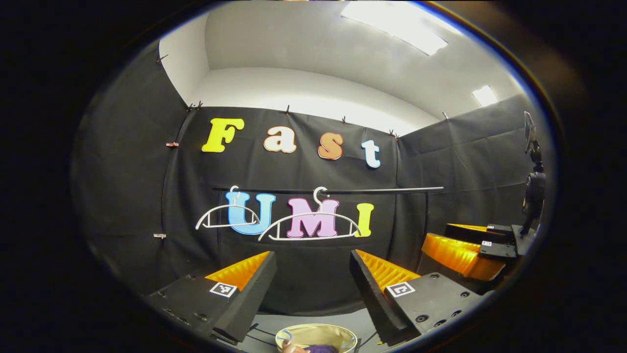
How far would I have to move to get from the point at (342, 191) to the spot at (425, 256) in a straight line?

85.7 cm.

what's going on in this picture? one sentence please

a fisheye view shows orange and black gripper fingers in front of a black cloth backdrop with colorful letters on it, a rod with white hangers, and a round container at the bottom.

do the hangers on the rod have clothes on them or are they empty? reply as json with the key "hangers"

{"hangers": "empty"}

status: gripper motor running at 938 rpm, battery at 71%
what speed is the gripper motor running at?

938 rpm

